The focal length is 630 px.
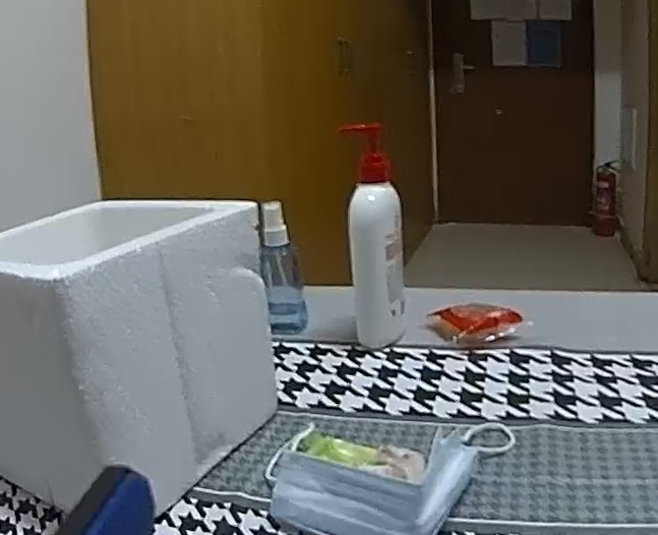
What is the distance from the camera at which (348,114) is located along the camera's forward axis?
2315mm

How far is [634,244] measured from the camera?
301.4cm

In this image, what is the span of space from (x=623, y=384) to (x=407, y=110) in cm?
296.0

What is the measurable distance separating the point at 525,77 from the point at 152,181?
276.1 cm

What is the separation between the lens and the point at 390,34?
2.831 meters

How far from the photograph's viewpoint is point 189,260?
1.209 feet

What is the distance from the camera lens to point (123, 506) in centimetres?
9.9

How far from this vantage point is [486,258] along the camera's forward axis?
330.9 centimetres

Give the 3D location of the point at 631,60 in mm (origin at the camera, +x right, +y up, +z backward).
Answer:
(1650, 1182, -3053)

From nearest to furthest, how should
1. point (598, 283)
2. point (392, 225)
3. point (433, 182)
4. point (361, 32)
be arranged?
point (392, 225) < point (361, 32) < point (598, 283) < point (433, 182)

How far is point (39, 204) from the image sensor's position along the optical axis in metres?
1.593

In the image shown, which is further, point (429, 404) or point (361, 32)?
point (361, 32)

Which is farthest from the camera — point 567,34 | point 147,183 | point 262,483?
point 567,34

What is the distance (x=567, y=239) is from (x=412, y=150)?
1104 mm

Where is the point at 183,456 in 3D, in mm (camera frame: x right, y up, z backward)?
(-93, -116, -370)

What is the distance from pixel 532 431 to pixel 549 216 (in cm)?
376.6

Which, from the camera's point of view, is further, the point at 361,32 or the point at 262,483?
the point at 361,32

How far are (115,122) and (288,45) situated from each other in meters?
0.565

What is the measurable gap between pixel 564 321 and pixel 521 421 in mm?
191

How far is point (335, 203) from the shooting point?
2199 millimetres

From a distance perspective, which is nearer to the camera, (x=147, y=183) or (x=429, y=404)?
(x=429, y=404)

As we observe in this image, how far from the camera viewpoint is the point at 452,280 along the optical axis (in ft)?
9.927

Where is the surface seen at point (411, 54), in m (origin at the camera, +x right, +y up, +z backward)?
(0.438, 1.195, -3.329)
